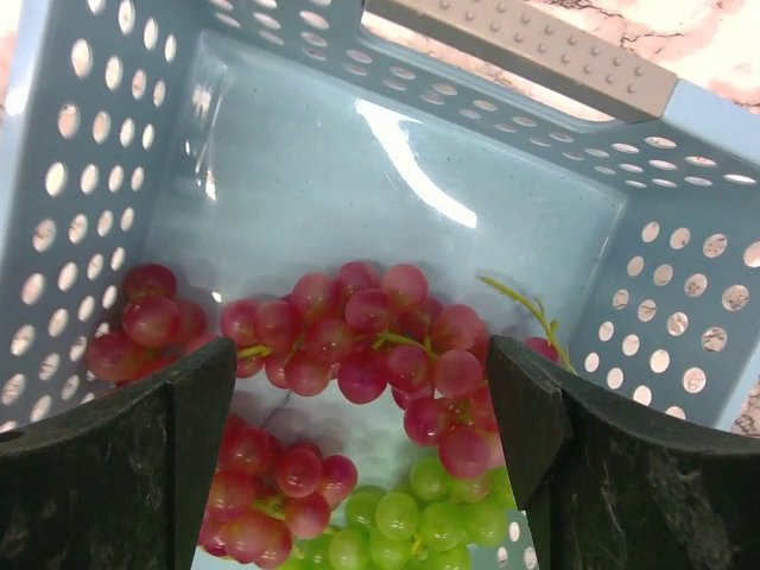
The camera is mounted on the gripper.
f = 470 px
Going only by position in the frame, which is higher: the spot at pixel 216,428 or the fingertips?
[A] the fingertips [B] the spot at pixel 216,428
A

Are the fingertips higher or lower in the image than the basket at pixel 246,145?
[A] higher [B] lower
B

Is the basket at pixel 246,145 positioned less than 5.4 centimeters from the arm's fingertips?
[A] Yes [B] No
B

